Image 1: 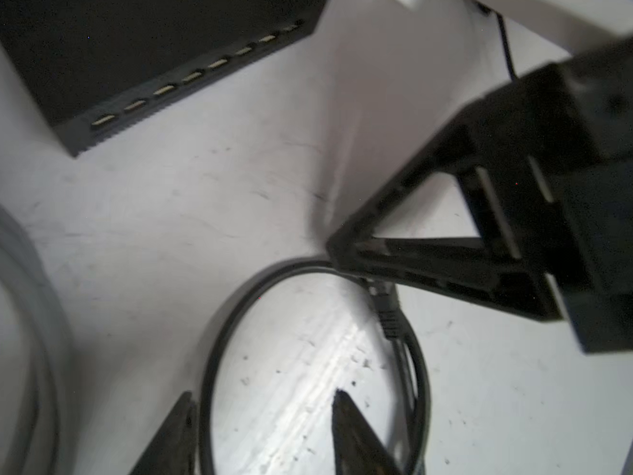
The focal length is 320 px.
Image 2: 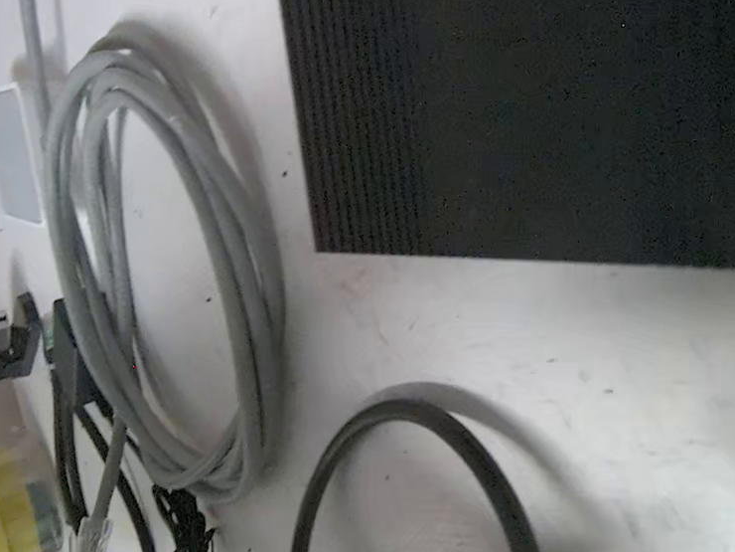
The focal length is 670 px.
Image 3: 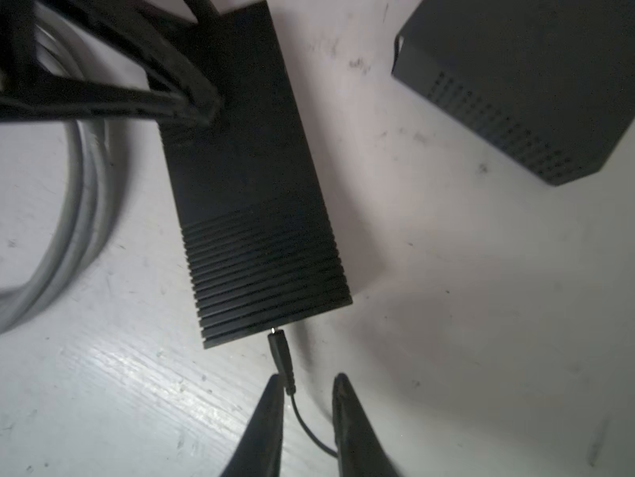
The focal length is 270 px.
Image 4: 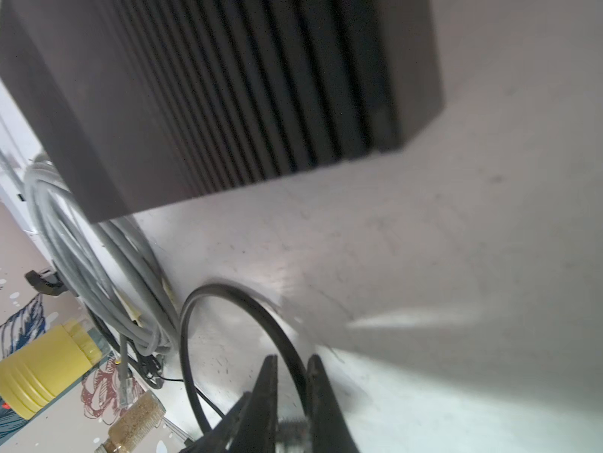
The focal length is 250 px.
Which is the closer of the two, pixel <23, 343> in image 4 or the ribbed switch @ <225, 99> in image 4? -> Measured from the camera, the closer of pixel <23, 343> in image 4 and the ribbed switch @ <225, 99> in image 4 is the ribbed switch @ <225, 99> in image 4.
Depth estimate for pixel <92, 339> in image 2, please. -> The distance from the camera to pixel <92, 339> in image 2 is 364 mm.
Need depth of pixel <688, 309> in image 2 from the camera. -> From where the picture was taken, pixel <688, 309> in image 2 is about 114 mm away.
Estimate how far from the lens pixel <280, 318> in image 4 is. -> In camera coordinates, pixel <280, 318> in image 4 has a depth of 113 mm.
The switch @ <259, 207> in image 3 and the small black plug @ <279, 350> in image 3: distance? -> The straight-line distance between the switch @ <259, 207> in image 3 and the small black plug @ <279, 350> in image 3 is 59 mm.
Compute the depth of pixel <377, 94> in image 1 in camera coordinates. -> Pixel <377, 94> in image 1 has a depth from the camera of 189 mm.
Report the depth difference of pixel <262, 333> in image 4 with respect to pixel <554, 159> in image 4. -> Compared with pixel <554, 159> in image 4, pixel <262, 333> in image 4 is farther from the lens by 86 mm.
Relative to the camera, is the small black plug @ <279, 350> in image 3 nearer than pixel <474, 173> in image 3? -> Yes.
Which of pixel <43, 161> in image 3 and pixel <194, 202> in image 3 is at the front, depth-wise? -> Depth-wise, of pixel <43, 161> in image 3 and pixel <194, 202> in image 3, the nearer is pixel <194, 202> in image 3.
